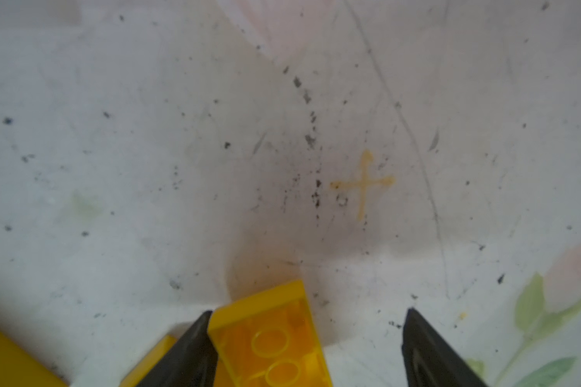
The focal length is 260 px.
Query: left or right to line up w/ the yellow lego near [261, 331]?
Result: The answer is left.
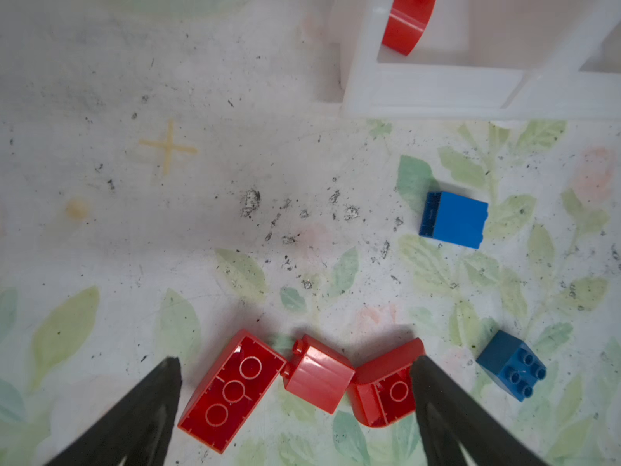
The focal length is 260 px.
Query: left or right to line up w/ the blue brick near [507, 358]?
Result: The answer is right.
